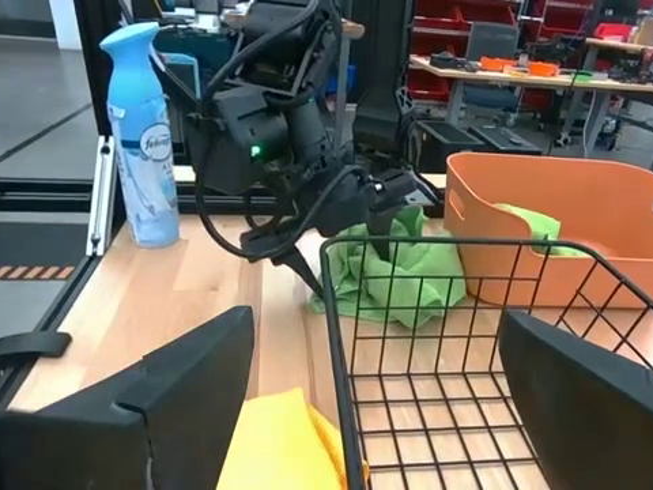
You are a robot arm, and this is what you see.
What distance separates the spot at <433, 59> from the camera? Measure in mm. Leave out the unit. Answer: 2880
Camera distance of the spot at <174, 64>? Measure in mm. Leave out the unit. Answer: 2204
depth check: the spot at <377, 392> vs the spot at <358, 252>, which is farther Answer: spot at <358, 252>
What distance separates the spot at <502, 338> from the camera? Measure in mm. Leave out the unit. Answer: 103
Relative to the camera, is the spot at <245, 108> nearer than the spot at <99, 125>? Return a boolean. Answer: True
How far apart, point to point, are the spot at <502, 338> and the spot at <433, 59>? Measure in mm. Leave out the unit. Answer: 3111
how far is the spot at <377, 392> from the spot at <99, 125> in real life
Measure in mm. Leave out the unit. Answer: 447
